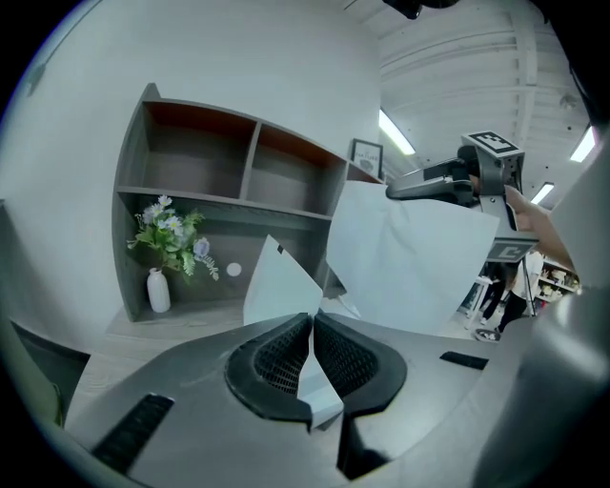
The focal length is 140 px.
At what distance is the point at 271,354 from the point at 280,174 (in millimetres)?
514

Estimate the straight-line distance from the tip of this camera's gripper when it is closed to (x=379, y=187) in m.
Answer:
0.188

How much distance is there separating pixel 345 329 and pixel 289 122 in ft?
2.025

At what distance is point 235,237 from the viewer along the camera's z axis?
1.455ft

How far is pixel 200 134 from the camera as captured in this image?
0.307 m

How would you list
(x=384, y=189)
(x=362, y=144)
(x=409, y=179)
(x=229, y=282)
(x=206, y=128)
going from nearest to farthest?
(x=409, y=179) → (x=384, y=189) → (x=206, y=128) → (x=229, y=282) → (x=362, y=144)

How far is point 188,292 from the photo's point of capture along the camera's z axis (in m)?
0.374

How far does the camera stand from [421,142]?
1969 mm

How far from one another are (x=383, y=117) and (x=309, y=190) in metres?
1.797

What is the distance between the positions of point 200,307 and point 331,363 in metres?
0.481

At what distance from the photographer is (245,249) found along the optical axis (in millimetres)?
470

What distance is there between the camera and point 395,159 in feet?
9.367

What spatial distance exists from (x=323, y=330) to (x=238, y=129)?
0.481 m

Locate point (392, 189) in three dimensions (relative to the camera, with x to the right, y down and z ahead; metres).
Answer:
(0.112, -0.073, 0.170)

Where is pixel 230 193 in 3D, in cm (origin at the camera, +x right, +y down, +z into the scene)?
(-24.1, -15.7, 39.9)

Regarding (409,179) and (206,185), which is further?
(206,185)

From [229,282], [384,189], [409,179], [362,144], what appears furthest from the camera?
[362,144]

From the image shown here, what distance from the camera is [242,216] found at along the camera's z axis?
431 millimetres

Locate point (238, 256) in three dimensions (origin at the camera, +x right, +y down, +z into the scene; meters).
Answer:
(-0.238, 0.045, 0.464)

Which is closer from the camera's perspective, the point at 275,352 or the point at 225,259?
the point at 275,352

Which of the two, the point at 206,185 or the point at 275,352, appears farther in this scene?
the point at 206,185

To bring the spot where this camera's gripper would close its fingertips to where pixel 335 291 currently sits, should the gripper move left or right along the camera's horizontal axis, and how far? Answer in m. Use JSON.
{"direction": "right", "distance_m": 0.125}

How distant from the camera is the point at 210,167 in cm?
35.1

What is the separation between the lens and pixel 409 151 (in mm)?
1825

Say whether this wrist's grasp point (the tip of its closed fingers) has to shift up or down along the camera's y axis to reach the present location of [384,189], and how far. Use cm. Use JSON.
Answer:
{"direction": "up", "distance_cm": 13.2}

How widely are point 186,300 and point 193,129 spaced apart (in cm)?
53.8

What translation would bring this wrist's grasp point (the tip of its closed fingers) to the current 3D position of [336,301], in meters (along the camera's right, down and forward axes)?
(0.115, 0.196, 0.476)
